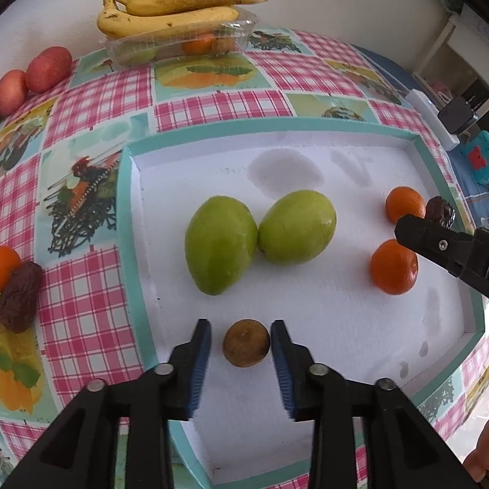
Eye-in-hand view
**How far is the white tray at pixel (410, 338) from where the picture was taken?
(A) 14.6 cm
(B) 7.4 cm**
A

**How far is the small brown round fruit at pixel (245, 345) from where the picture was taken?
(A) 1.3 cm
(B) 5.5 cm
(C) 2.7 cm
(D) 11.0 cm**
D

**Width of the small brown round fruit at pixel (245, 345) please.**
2.6 cm

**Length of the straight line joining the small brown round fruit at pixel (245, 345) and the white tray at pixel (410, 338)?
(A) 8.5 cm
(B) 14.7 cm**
B

